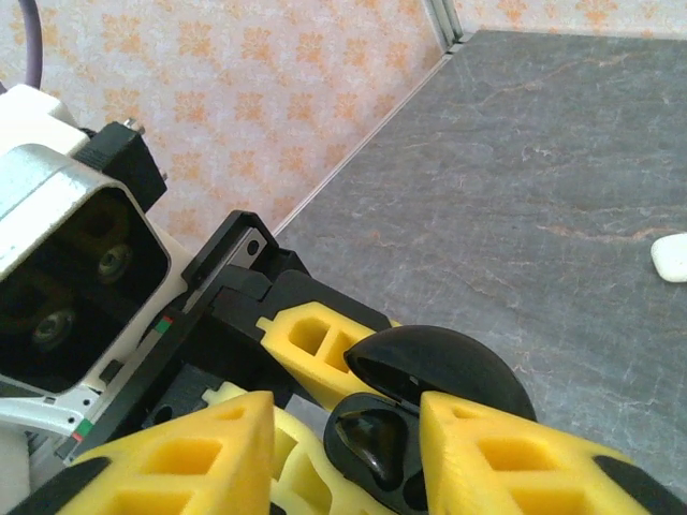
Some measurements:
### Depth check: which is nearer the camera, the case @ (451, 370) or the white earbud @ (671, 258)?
The case, I think.

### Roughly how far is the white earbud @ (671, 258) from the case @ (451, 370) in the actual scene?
roughly 15.5 inches

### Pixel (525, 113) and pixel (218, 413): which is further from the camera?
That's pixel (525, 113).

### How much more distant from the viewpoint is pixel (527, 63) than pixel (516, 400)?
Estimated 22.1 inches.

